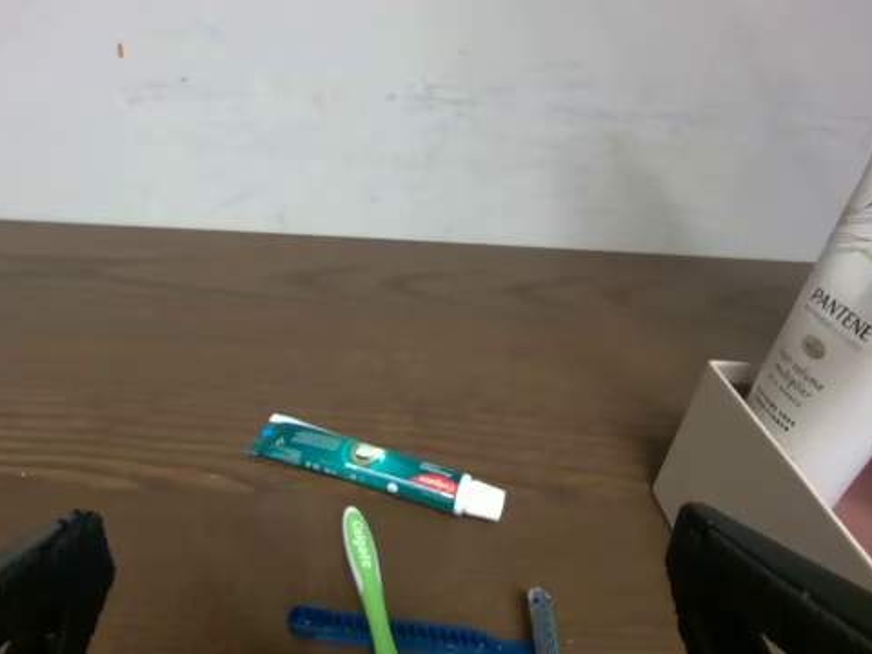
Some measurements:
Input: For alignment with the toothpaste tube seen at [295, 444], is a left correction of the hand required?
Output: yes
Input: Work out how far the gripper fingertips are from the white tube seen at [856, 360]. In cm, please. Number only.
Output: 22.8
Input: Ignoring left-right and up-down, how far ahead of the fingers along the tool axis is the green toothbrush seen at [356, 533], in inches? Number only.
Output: 5.4
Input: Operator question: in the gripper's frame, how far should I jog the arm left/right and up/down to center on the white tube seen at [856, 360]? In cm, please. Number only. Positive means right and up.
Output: [18.6, -3.8]
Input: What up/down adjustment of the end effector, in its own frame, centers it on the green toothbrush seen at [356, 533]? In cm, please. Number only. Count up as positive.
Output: -13.7
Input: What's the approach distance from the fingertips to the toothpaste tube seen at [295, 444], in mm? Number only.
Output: 201
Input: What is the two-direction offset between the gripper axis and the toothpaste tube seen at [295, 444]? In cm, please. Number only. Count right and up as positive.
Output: [-4.5, -13.3]
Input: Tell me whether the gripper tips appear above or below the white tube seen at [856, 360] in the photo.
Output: below
